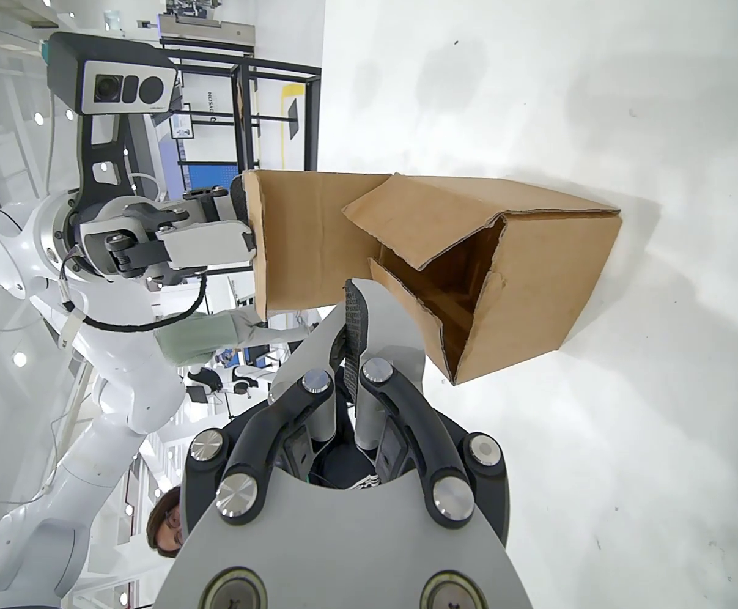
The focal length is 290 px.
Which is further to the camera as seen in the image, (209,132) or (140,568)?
(140,568)

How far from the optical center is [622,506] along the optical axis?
0.153 metres

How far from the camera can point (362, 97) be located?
31.9 cm

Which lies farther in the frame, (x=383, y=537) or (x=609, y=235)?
(x=609, y=235)

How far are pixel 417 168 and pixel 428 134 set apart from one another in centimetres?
3.0

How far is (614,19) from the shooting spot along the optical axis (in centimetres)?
11.5

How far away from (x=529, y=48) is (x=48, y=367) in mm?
6077

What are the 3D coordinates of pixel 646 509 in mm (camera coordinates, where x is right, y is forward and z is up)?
(143, 142, -106)

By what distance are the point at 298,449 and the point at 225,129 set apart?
14.053 ft

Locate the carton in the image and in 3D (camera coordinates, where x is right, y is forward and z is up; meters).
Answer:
(534, 255), at (0.068, 0.121, 0.020)

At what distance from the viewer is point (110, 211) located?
6.89 inches

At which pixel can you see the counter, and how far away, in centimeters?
[594, 71], 12.8 centimeters

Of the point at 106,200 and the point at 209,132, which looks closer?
the point at 106,200

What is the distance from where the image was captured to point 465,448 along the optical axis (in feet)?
0.228

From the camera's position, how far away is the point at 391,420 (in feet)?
0.245

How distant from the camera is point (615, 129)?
5.03 inches

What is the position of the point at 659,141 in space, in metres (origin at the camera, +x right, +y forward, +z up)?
(0.124, 0.114, 0.069)

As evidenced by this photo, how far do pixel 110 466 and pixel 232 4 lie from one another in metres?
5.357

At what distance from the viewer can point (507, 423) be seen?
0.725ft
